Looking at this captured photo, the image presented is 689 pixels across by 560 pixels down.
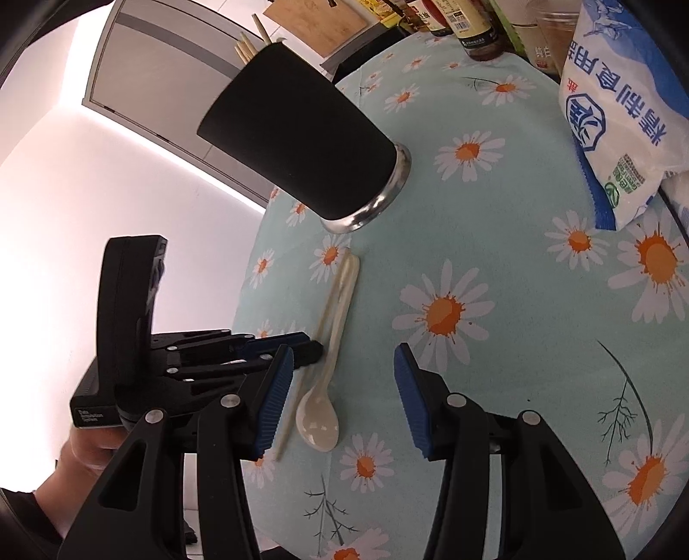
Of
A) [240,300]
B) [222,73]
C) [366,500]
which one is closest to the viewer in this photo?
[366,500]

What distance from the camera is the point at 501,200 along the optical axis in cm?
13.8

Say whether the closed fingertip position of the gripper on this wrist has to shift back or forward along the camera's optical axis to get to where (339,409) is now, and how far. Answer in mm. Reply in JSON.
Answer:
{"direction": "forward", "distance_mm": 36}

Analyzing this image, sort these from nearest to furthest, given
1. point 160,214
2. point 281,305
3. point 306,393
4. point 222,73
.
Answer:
point 306,393, point 281,305, point 222,73, point 160,214

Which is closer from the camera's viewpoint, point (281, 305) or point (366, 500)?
point (366, 500)

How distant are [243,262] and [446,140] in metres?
1.557

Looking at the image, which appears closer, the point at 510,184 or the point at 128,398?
the point at 128,398

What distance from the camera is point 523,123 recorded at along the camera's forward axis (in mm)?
137

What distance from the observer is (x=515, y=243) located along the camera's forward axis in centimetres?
12.3

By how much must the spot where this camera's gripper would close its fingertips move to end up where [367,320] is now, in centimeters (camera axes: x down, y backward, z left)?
(-1.3, -5.3, -1.7)

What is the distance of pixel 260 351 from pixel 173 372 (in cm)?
7.1

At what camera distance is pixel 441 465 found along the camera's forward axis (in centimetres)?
10.4

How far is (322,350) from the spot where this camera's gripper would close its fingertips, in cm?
6.9

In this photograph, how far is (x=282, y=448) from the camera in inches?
7.37

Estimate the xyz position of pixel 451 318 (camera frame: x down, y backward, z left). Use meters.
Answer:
(0.018, -0.137, -0.061)

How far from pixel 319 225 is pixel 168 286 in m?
1.285

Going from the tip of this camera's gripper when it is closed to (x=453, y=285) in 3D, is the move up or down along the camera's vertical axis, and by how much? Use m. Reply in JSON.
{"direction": "up", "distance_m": 0.037}

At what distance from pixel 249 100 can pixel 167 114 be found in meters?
1.522

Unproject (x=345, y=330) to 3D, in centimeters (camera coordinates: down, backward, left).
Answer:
(3.3, -19.3, -0.3)

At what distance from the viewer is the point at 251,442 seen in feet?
0.209

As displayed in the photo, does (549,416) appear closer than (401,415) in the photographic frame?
Yes

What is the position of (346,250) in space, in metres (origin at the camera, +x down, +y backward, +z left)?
(-0.031, -0.231, -0.005)

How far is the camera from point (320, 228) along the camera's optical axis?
11.02 inches

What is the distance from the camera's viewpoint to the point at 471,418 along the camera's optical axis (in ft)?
0.218

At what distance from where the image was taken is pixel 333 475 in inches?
5.66

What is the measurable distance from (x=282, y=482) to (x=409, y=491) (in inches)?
4.60

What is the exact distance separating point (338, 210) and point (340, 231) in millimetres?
25
